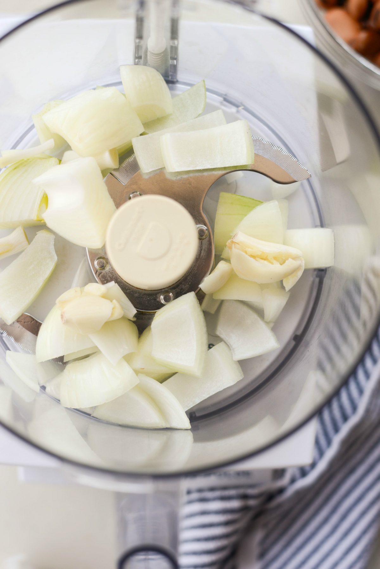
The physical width of the beige plastic blade cap comes out to 4.5 cm.
The longest visible dimension of the chopped onion at pixel column 94, row 121 is 4.6 cm.
Side to side, the width of the peeled garlic clove at pixel column 264, row 260 is about 2.0 cm.
The overall length of the peeled garlic clove at pixel column 264, row 260 works out to 3.7 cm.
In reality, the onion chunk at pixel column 244, row 331 is 2.2 cm wide.
Measured point to point, the metal blade at pixel column 260, row 150 and the chopped onion at pixel column 94, row 121 are 8.7 cm apart.
